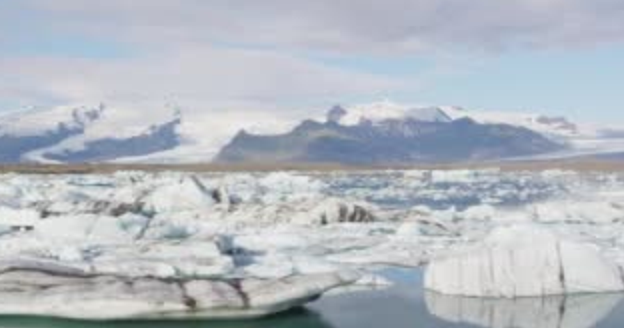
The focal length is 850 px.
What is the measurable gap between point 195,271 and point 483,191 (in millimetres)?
34857

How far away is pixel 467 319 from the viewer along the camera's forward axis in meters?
11.8

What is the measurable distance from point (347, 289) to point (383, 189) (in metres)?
37.4

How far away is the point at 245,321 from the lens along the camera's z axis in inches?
441

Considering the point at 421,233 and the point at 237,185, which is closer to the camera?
the point at 421,233

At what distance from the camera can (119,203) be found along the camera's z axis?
81.6ft

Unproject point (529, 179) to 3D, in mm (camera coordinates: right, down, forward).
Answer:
(16812, 1146, 69263)

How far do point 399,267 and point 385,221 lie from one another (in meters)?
6.93

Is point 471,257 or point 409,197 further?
point 409,197

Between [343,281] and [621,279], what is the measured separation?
4942mm

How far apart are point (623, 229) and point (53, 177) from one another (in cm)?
5468

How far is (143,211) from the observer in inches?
941

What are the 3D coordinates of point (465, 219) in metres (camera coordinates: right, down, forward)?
(4.34, 1.57, 25.21)

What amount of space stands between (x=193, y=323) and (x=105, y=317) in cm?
113

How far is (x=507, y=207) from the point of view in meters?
32.3

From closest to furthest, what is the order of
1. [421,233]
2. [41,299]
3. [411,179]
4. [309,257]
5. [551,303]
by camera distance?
[41,299] < [551,303] < [309,257] < [421,233] < [411,179]

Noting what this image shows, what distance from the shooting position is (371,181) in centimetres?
6725

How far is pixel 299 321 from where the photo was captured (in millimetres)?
11406

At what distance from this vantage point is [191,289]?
1128 cm

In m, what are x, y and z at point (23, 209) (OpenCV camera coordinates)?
(-7.65, 1.21, 21.99)

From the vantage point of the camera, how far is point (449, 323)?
11551mm

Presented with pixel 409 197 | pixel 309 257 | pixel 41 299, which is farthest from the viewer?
pixel 409 197

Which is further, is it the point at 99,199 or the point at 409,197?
the point at 409,197
